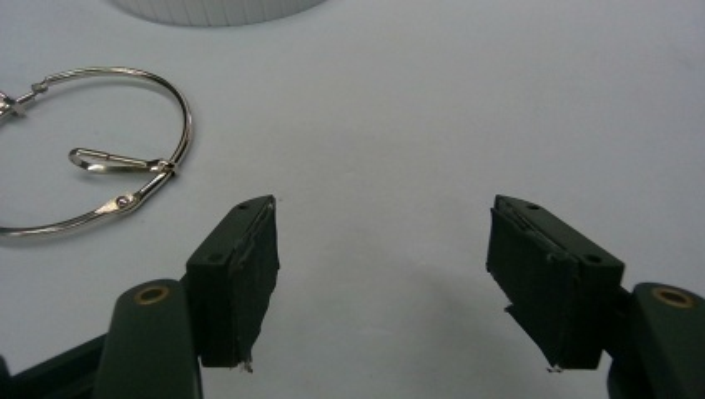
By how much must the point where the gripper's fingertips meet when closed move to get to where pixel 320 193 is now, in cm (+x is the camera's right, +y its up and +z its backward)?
(-2.1, 0.9, -2.9)

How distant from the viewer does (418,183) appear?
0.479 ft

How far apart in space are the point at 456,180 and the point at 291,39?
11.8 cm

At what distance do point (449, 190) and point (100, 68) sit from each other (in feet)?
0.564

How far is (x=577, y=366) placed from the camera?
0.225 feet

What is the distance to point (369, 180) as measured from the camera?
0.479 ft

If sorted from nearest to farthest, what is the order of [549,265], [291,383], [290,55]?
[549,265] < [291,383] < [290,55]

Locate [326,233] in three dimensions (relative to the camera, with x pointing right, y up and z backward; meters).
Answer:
(-0.009, -0.013, -0.132)

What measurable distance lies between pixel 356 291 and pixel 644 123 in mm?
160

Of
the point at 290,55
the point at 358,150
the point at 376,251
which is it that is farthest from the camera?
the point at 290,55

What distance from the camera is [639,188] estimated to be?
149 mm

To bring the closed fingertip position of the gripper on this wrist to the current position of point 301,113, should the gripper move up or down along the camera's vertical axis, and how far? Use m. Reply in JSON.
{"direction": "up", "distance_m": 0.045}

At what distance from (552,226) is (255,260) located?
0.064 meters

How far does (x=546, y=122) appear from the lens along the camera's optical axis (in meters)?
0.168

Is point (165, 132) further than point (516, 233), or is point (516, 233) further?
point (165, 132)

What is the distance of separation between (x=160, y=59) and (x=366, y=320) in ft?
0.538

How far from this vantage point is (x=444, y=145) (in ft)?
0.517

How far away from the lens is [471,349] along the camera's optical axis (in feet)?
0.369

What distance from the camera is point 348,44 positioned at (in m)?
0.194

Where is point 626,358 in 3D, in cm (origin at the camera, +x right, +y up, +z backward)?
(4.7, -2.7, -6.2)

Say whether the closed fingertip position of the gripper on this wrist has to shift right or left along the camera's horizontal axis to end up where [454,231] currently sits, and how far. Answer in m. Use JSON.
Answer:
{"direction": "right", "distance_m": 0.030}

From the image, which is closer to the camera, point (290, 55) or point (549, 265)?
point (549, 265)

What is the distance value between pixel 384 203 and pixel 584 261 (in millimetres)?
82

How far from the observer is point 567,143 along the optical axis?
161 mm

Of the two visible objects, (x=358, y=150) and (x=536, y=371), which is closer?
(x=536, y=371)

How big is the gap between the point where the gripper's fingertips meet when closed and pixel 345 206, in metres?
0.029

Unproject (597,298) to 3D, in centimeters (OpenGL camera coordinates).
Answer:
(4.4, -1.8, -6.5)
